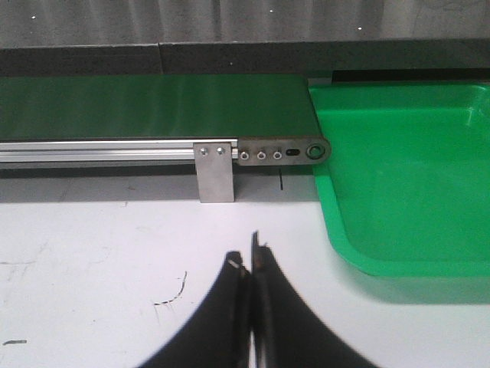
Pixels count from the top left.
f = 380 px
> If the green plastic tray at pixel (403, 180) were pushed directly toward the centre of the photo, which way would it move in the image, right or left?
left
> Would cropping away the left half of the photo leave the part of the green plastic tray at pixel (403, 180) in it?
yes
